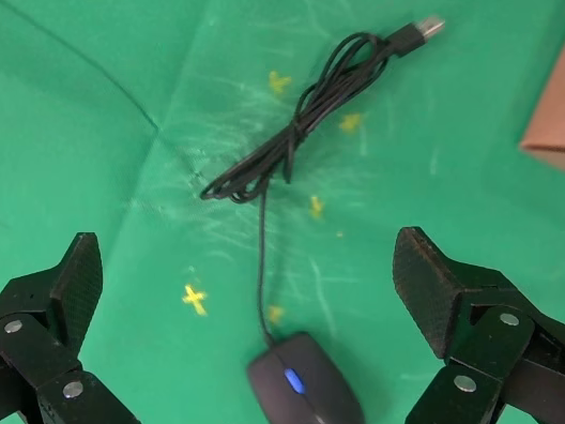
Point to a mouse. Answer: (304, 392)
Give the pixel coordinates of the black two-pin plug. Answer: I don't see the black two-pin plug anywhere in the frame.
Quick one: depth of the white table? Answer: I don't see a white table.
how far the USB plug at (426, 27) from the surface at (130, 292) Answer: 0.256 metres
